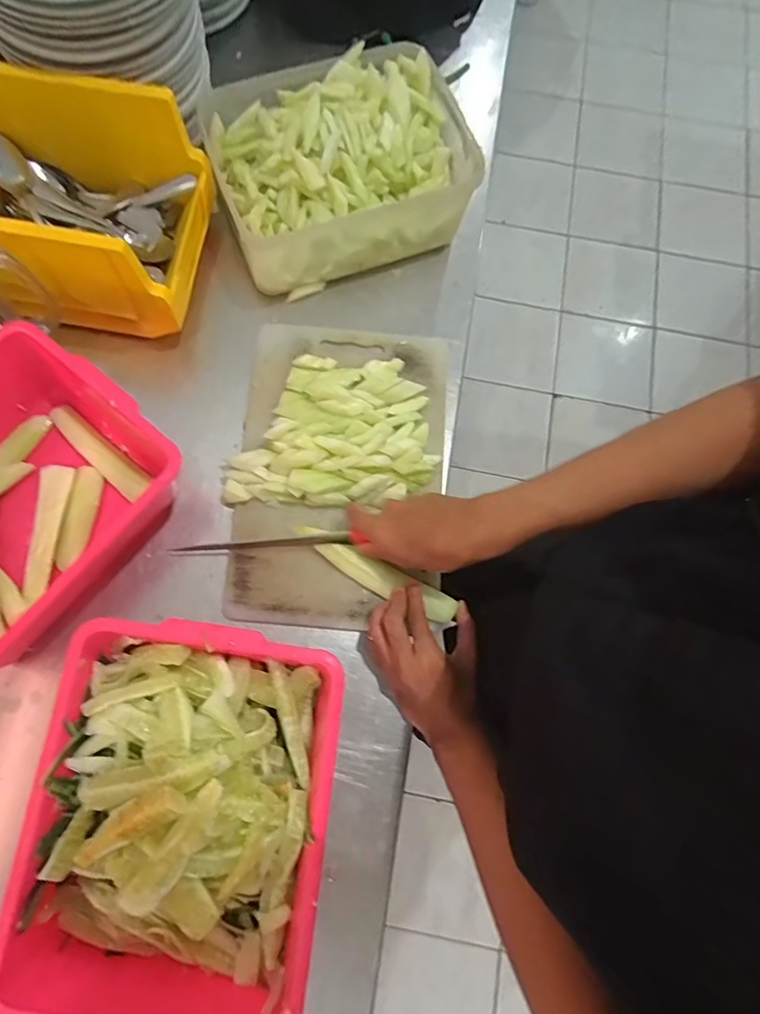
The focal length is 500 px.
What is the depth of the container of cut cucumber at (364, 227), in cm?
60.7
